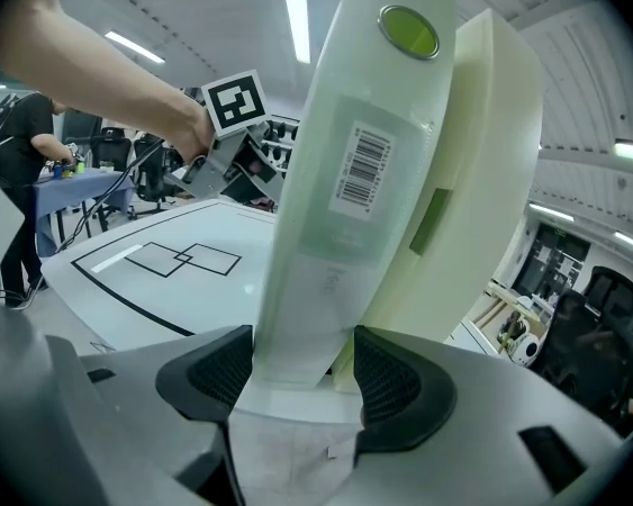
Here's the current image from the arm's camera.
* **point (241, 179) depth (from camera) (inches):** 8.2
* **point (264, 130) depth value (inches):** 7.3
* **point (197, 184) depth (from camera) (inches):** 6.9
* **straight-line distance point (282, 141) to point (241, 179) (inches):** 124.2
